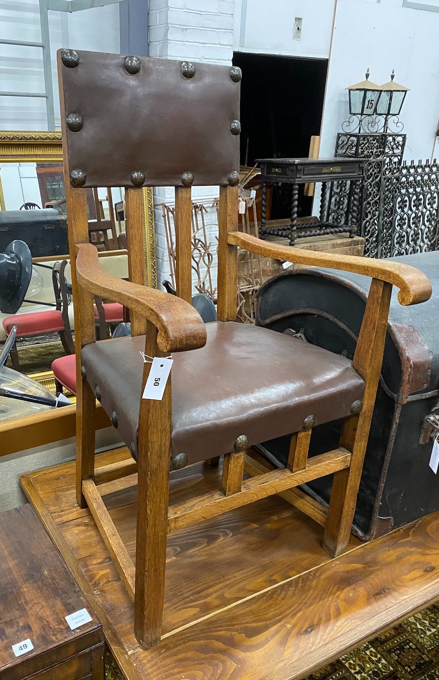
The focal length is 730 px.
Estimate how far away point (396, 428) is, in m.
1.669
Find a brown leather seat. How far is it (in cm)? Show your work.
Pixel: (228, 387)
Endpoints: (92, 387), (363, 387)
Apparent size = 363 − 92 = 271 px
Physical size ≈ 55.7 cm
Distance from the camera = focal length × physical size / apparent size = 730 × 55.7 / 271 = 150.0 cm
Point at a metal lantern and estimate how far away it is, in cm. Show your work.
Pixel: (363, 97)
Endpoints: (358, 115), (370, 71)
Apparent size = √((370 − 358)² + (115 − 71)²) = 46 px
Physical size ≈ 29.5 cm
Distance from the camera = focal length × physical size / apparent size = 730 × 29.5 / 46 = 468.2 cm
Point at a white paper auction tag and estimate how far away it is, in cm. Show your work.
Pixel: (158, 378)
Endpoints: (151, 398), (164, 357)
Apparent size = √((164 − 151)² + (398 − 357)²) = 43 px
Physical size ≈ 7.6 cm
Distance from the camera = focal length × physical size / apparent size = 730 × 7.6 / 43 = 129.0 cm
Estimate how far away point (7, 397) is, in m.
2.231
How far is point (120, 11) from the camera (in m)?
3.278
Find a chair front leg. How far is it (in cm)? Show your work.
Pixel: (153, 512)
Endpoints: (145, 648), (147, 330)
Apparent size = √((147 − 145)² + (648 − 330)²) = 318 px
Physical size ≈ 60.7 cm
Distance from the camera = focal length × physical size / apparent size = 730 × 60.7 / 318 = 139.3 cm
